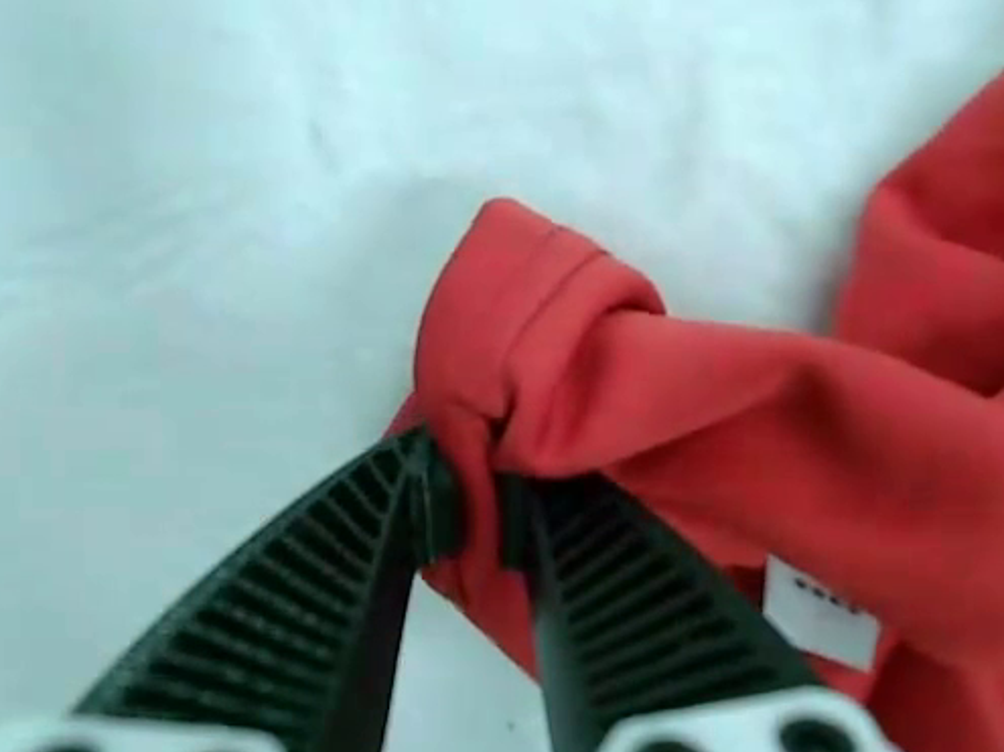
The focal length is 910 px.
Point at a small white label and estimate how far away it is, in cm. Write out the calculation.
Pixel: (822, 605)
Edge pixels: (765, 588), (872, 656)
Span in the image = √((872 − 765)² + (656 − 588)²) = 127 px
Physical span ≈ 1.7 cm
Distance = focal length × physical span / span in the image = 910 × 1.7 / 127 = 12.2 cm
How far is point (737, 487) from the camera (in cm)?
12.9
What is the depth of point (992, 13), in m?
0.129
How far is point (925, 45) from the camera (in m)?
0.132
